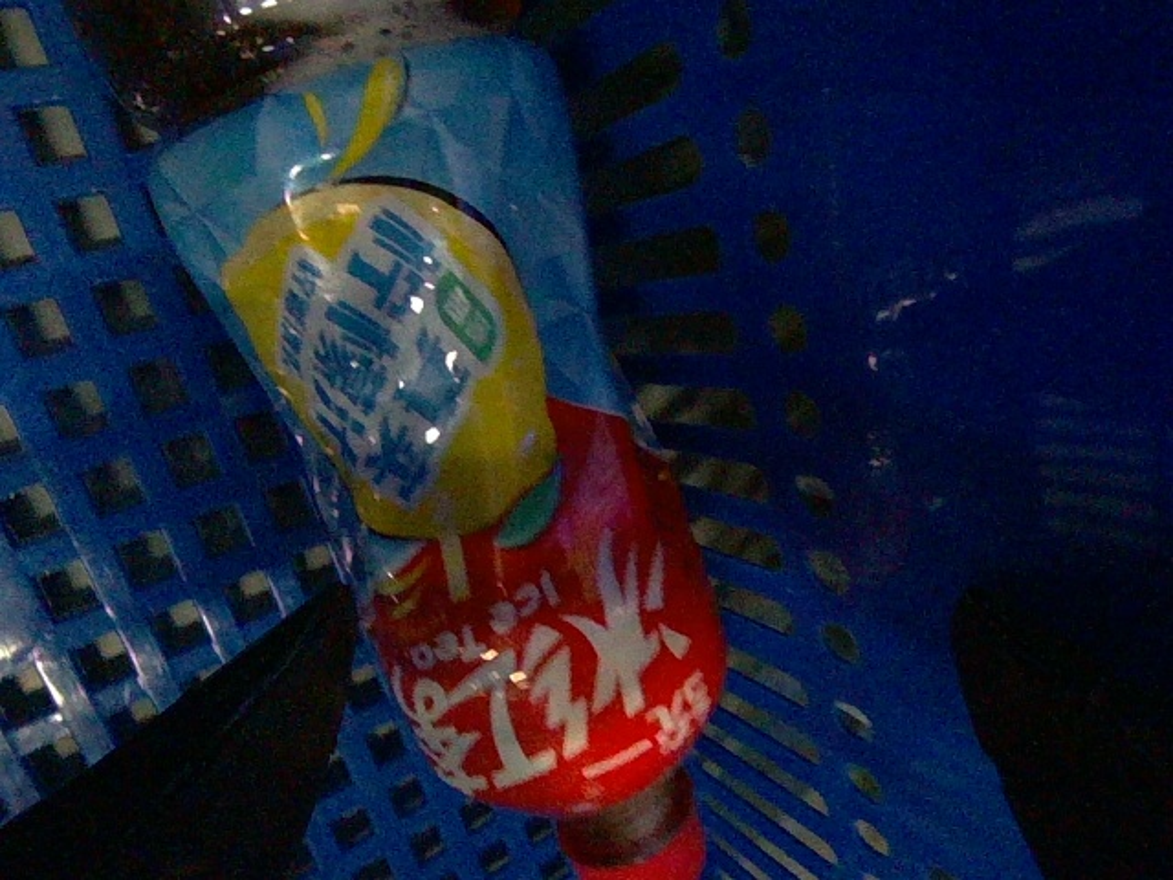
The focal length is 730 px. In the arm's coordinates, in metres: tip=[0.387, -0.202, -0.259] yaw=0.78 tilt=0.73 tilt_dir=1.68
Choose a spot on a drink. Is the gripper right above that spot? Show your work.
Drink: at (530, 607)
Spot straight below the gripper: (599, 597)
Offset right in the image ≈ -0.010 m
Offset up in the image ≈ -0.001 m
Image right, in the arm's axes = (cos(yaw), sin(yaw)) = (cos(0.78), sin(0.78)) = (0.711, 0.703)
Image up, in the arm's axes = (-sin(yaw), cos(yaw)) = (-0.703, 0.711)
Move = offset right × image right + offset up × image up = -0.010 × (0.711, 0.703) + (-0.001) × (-0.703, 0.711) = (-0.006, -0.008) m
Target = tip + move = (0.387, -0.202) + (-0.006, -0.008) = (0.381, -0.210) m
Length of the move = √((-0.006)² + (-0.008)²) = 0.010 m
Lined up (within 0.02 m)? 0.010 < 0.02, so yes
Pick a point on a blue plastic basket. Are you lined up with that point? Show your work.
Blue plastic basket: at (112, 367)
Spot straight below the gripper: (599, 597)
Offset right in the image ≈ -0.067 m
Offset up in the image ≈ 0.036 m
Image right, in the arm's axes = (cos(yaw), sin(yaw)) = (cos(0.78), sin(0.78)) = (0.711, 0.703)
Image up, in the arm's axes = (-sin(yaw), cos(yaw)) = (-0.703, 0.711)
Move = offset right × image right + offset up × image up = -0.067 × (0.711, 0.703) + 0.036 × (-0.703, 0.711) = (-0.073, -0.022) m
Target = tip + move = (0.387, -0.202) + (-0.073, -0.022) = (0.314, -0.224) m
Length of the move = √((-0.073)² + (-0.022)²) = 0.076 m
Lined up (within 0.02 m)? 0.076 ≥ 0.02, so no
